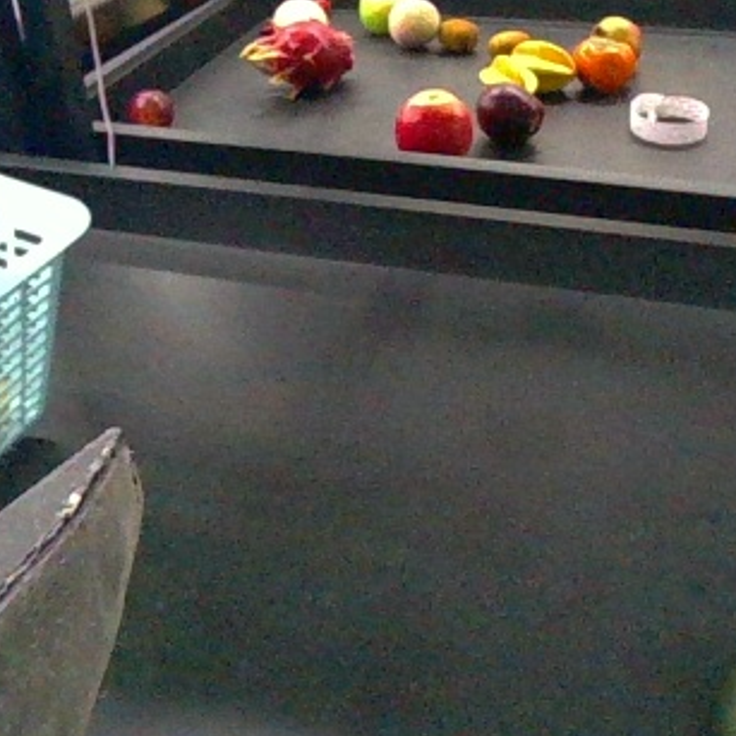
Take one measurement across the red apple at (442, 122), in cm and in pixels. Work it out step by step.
True span ~ 9.2 cm
Opposite edges: (396, 122), (473, 122)
Span in the image = 473 - 396 = 77 px
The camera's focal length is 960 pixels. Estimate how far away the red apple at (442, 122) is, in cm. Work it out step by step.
Distance from the camera = focal length * true span / span in the image = 960 * 9.2 / 77 = 114.7 cm
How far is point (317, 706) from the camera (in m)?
0.557
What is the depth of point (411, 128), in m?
1.137
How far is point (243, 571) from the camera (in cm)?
63.8
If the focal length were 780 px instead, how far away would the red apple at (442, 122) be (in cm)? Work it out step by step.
Distance from the camera = focal length * true span / span in the image = 780 * 9.2 / 77 = 93.2 cm
